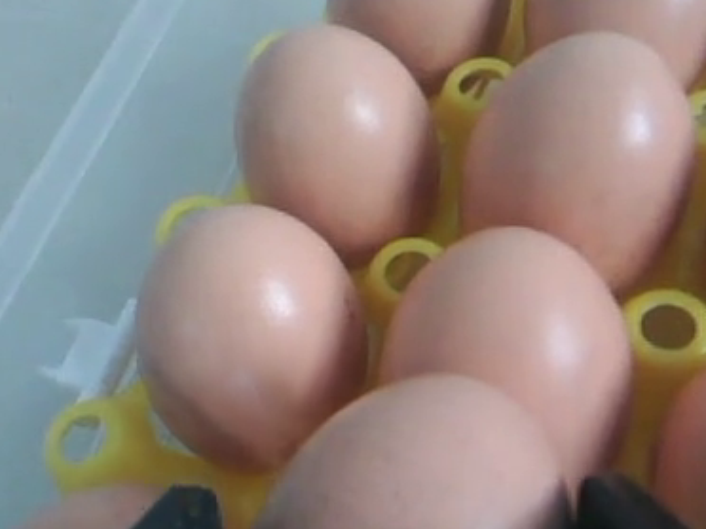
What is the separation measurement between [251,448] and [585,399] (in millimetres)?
55

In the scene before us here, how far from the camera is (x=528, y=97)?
151mm

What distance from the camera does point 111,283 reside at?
0.244m

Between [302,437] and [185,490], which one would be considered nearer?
[185,490]

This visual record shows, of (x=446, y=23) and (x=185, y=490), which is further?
(x=446, y=23)

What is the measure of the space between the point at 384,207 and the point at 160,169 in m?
0.112

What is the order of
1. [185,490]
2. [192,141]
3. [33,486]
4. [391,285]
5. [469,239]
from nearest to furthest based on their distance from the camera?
[185,490]
[469,239]
[391,285]
[33,486]
[192,141]

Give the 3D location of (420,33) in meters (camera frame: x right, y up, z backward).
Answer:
(0.014, 0.047, -0.189)

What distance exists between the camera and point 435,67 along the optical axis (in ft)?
0.631

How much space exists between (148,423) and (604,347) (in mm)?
82

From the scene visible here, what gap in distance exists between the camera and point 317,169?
6.57 inches

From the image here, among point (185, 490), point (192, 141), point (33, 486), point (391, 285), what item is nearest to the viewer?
point (185, 490)

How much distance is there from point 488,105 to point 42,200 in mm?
156

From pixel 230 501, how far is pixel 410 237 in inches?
2.32

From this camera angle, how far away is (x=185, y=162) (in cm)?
26.6

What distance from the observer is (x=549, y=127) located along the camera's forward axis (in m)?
0.147

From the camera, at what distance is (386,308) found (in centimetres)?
16.3

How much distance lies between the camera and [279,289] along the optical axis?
0.479 feet

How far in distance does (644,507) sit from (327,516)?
3.6 cm

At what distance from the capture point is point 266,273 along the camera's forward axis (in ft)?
0.479

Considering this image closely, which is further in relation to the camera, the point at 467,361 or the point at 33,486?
the point at 33,486

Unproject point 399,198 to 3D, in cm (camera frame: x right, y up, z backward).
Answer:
(0.9, 1.2, -17.2)

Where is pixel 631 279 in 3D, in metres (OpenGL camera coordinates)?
(0.046, -0.003, -0.153)
